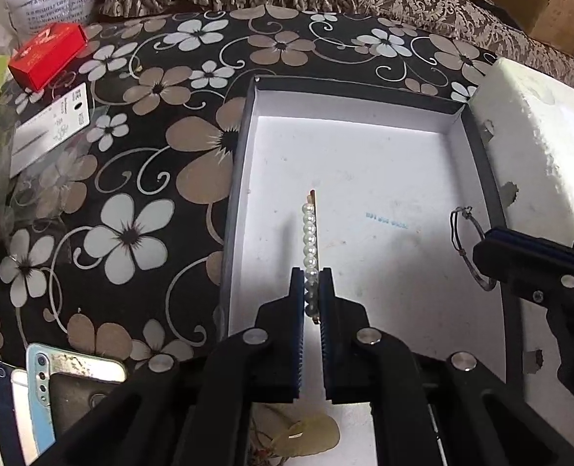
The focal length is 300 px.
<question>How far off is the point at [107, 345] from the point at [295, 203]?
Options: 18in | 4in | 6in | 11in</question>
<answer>6in</answer>
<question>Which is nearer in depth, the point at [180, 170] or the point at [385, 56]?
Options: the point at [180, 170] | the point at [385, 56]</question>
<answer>the point at [180, 170]</answer>
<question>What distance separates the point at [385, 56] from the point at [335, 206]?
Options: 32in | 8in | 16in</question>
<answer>8in</answer>
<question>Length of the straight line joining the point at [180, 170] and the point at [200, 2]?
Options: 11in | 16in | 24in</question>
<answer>24in</answer>
